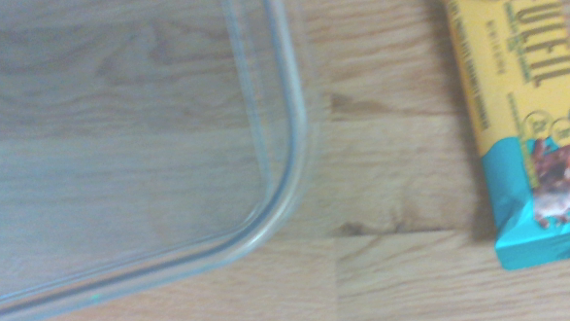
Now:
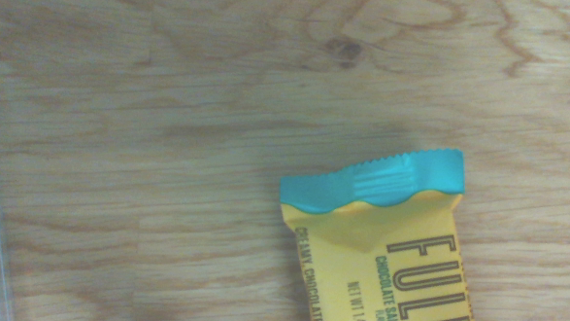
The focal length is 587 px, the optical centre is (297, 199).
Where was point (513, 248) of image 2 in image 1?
out of view
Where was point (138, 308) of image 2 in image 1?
[333, 71]
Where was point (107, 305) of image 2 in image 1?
[312, 71]
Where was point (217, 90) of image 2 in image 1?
out of view
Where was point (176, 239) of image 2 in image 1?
[353, 23]
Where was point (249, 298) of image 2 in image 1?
[407, 57]
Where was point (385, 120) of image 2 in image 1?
out of view
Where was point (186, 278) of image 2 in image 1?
[363, 48]
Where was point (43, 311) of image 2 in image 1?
[271, 78]
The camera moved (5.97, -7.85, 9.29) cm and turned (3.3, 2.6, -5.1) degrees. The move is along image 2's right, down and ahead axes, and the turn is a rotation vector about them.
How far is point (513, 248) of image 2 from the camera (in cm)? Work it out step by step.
Match in image 1: out of view, so can't triangulate
Depth by eye ~ 19.6 cm
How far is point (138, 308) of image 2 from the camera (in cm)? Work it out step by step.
Match in image 1: (333, 71)
Lens distortion: small
With the camera's turn undone = (333, 71) rotated by (-3.3, -2.6, 5.1) degrees = (316, 109)
Shift in y = 109 - 308 = -199 px
Pixels from centre = 109 - 199 = -90 px
Depth = (focal length * move down - pixels from centre * move ahead) / shift = (587 * (-7.85) - (-90) * 9.29) / (-199) = (-4607.95 - (-836.1)) / (-199) = -3771.85 / (-199) = 19.0 cm
